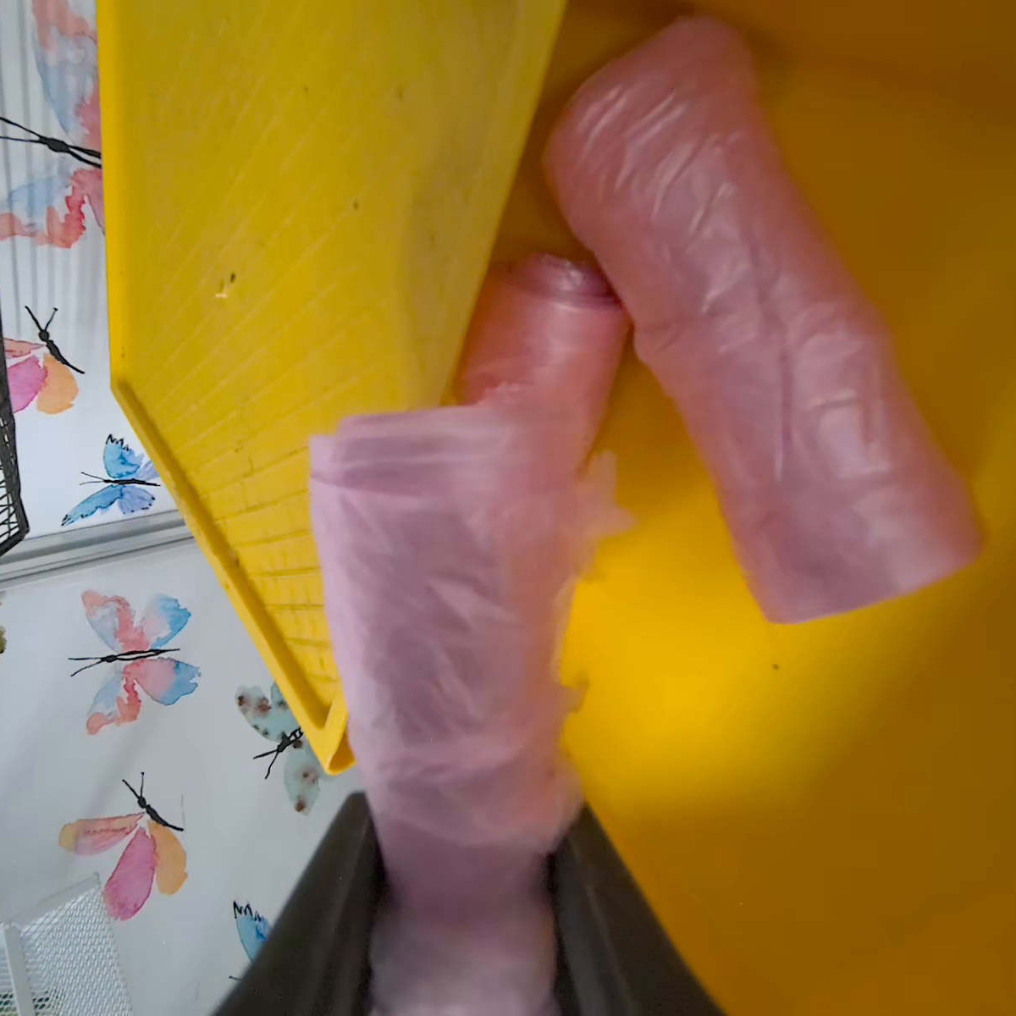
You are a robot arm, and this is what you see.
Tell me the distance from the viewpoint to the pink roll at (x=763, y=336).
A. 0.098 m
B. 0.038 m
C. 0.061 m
A
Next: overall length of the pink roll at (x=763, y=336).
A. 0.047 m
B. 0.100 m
B
